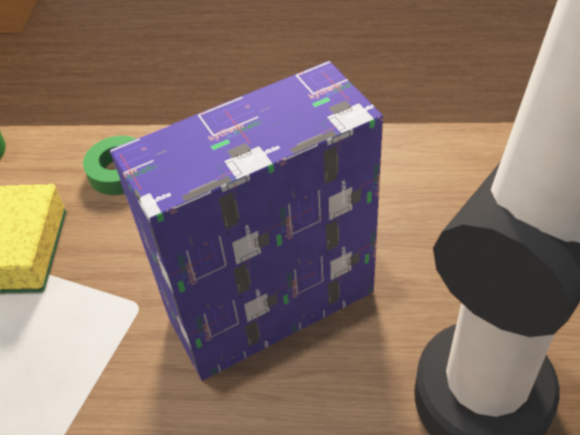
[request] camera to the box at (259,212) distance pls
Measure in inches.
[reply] Somewhere near 17.8 inches.
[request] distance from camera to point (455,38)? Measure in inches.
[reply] It's roughly 83.1 inches from the lens.
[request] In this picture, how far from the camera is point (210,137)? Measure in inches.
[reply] Close to 17.5 inches.
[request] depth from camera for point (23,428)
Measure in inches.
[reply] 21.2 inches, roughly.
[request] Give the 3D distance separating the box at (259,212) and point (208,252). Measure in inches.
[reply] 1.6 inches
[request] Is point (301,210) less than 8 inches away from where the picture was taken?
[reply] No.
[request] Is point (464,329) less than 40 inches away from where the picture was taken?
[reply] Yes.
